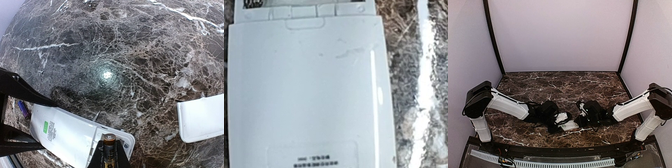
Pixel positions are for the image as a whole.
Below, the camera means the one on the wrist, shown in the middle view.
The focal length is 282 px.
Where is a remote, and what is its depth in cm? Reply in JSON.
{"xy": [312, 115], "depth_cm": 8.7}
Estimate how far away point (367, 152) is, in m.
0.09
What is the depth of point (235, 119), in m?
0.09
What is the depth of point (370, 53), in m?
0.09
